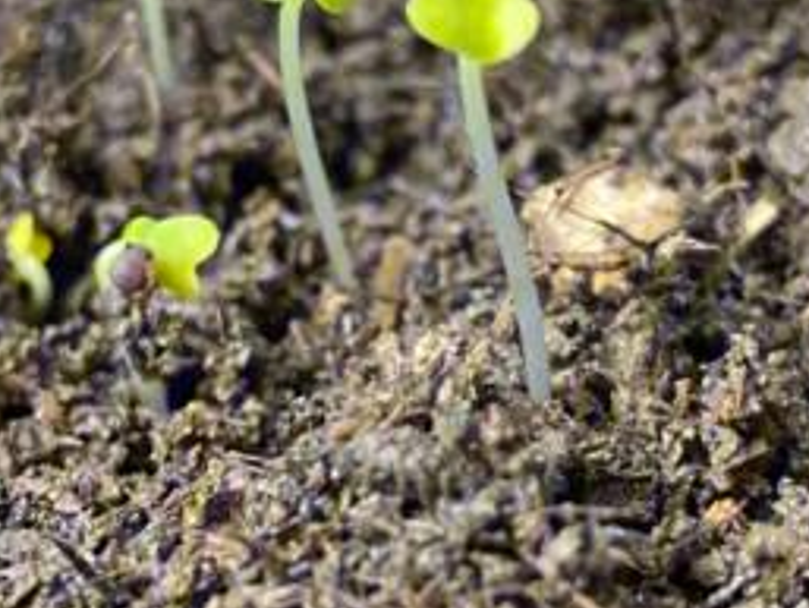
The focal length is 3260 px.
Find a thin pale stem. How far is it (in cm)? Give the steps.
Pixel: (505, 228)
Edge pixels: (464, 58), (546, 401)
Size in the image = √((546 − 464)² + (401 − 58)²) = 353 px
Actual size ≈ 2.4 cm
Distance from the camera = focal length × actual size ÷ size in the image = 3260 × 2.4 ÷ 353 = 22.2 cm
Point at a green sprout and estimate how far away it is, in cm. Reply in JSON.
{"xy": [476, 45], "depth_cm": 21.9}
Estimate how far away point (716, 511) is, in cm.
22.8
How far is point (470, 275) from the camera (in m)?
0.25
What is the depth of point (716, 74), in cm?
26.4
